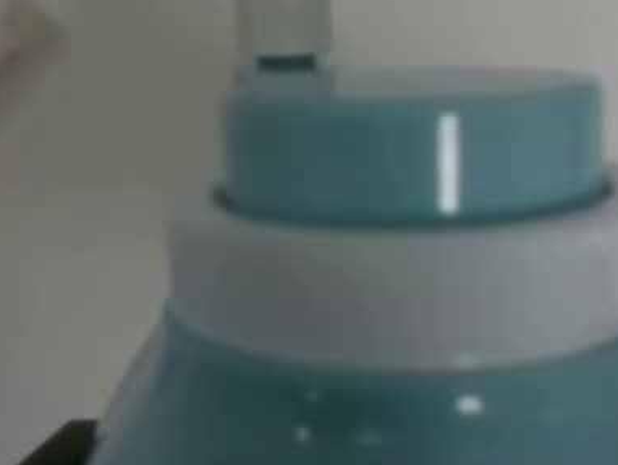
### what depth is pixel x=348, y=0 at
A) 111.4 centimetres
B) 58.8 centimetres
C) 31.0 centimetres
C

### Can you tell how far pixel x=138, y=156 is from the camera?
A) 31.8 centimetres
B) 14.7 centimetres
A

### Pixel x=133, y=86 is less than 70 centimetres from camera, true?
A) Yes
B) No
A

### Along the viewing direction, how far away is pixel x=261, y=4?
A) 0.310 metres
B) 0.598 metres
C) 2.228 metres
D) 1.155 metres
A

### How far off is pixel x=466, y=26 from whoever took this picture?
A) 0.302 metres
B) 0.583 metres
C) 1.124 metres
A

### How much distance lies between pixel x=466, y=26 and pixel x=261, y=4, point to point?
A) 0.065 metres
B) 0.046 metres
A

